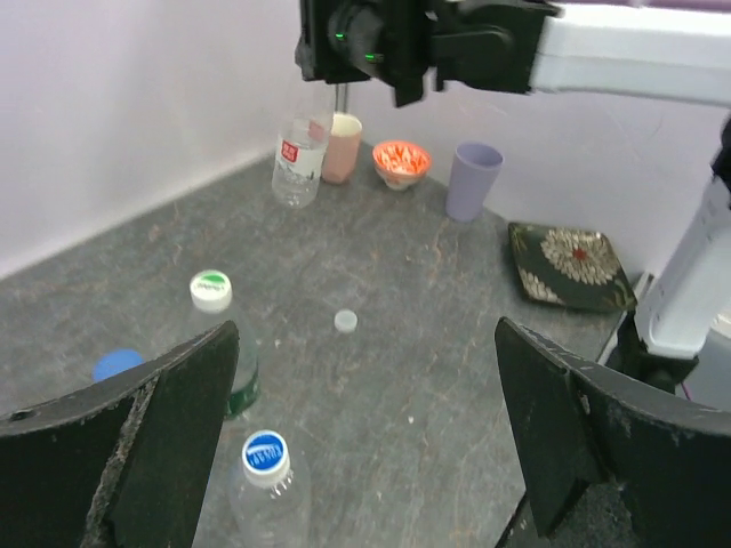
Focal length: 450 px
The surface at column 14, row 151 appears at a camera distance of 22.7 inches.
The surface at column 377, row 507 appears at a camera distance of 18.8 inches.
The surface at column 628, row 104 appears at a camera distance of 27.0 inches.
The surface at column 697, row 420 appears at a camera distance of 2.8 inches.
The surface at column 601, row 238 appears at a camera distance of 32.0 inches.
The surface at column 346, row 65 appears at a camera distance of 16.0 inches.
